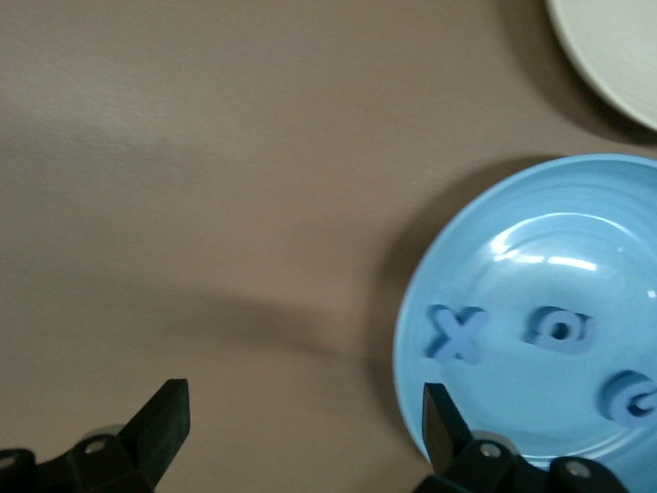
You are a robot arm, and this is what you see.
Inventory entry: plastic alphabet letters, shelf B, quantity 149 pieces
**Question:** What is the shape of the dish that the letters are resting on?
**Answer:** Round, like a circle

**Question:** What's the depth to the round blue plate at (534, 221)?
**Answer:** The round blue plate at (534, 221) appears at a camera distance of 0.211 metres.

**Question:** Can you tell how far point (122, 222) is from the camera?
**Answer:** The camera sees point (122, 222) at a depth of 0.209 metres.

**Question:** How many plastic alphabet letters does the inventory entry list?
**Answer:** The entry lists 149 pieces.

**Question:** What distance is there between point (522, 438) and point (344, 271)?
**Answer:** distance from point (522, 438) to point (344, 271) is roughly 0.144 metres

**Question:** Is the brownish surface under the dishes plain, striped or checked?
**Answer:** Plain

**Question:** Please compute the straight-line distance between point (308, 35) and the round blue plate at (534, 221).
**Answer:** The direct distance between point (308, 35) and the round blue plate at (534, 221) works out to 0.152 metres.

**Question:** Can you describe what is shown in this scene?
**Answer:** A shiny blue plate holding a few blue letters, including an X, sits on a plain brownish surface. Part of a pale plate shows in the upper right corner, and two black gripper fingers reach in from the bottom edge.

